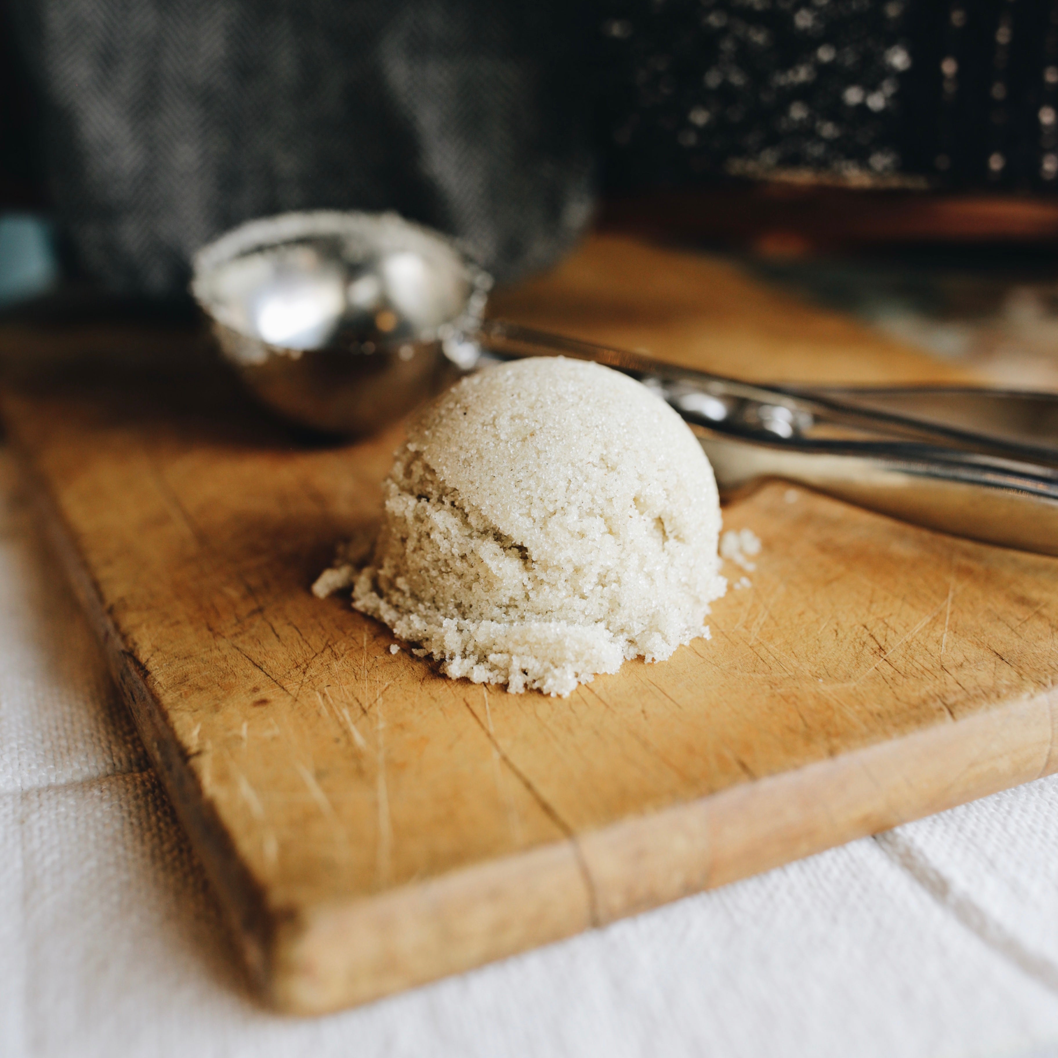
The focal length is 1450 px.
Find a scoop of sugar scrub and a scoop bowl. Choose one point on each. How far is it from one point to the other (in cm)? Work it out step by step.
Scoop of sugar scrub: pixel (546, 529), depth ≈ 20.8 cm
Scoop bowl: pixel (339, 312), depth ≈ 28.5 cm
Gap in the image plane ≈ 5.8 cm
Depth gap = 28.5 - 20.8 = 7.7 cm
Distance = √(gap in the image plane² + depth gap²) = √(5.8² + 7.7²) = 9.6 cm
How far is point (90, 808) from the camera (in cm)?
19.6
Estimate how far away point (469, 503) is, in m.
0.210
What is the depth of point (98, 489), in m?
0.253
